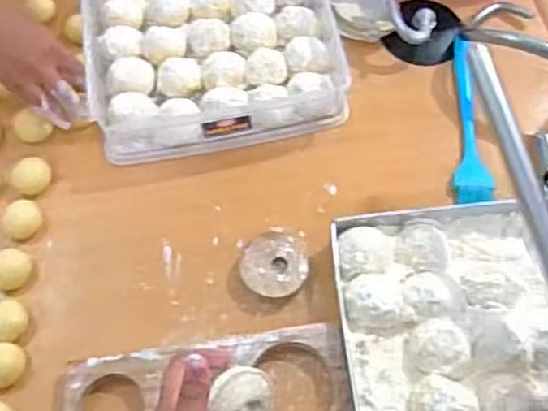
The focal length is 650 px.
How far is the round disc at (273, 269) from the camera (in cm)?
65.5
